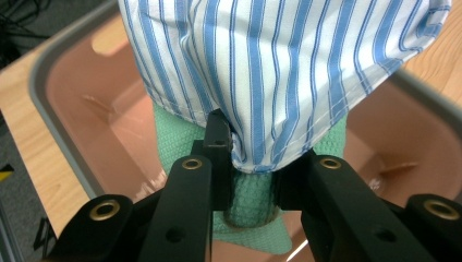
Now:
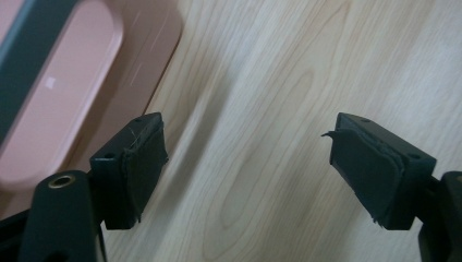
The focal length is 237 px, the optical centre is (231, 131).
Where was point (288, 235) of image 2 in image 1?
out of view
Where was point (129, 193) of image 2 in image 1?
on the gripper
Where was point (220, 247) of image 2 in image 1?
out of view
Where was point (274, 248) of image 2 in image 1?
out of view
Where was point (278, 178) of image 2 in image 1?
out of view
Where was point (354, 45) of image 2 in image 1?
out of view
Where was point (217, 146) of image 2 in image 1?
out of view
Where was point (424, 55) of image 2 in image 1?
out of view
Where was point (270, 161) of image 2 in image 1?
out of view
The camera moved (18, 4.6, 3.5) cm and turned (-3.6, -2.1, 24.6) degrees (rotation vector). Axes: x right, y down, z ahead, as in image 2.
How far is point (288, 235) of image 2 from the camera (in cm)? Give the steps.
Same point in image 1: out of view, so can't triangulate
Estimated depth: about 13.0 cm
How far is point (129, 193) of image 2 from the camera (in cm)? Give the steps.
Same point in image 1: it moves with the camera, so can't triangulate
Estimated depth: about 7.2 cm
